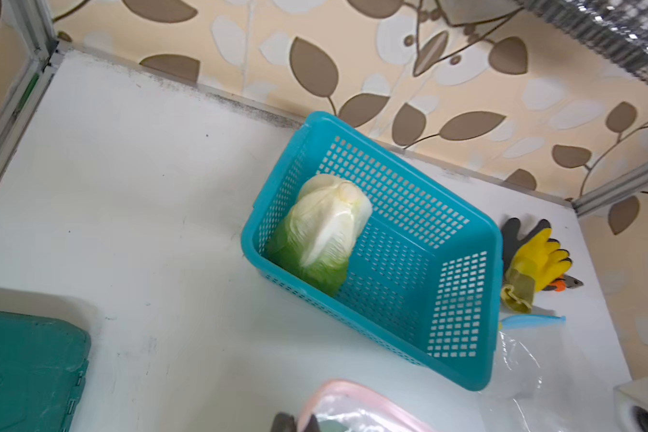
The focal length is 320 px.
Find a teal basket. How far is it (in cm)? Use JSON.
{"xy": [417, 295], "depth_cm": 54.2}
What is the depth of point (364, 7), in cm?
46.2
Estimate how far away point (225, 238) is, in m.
0.470
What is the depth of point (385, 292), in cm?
52.3
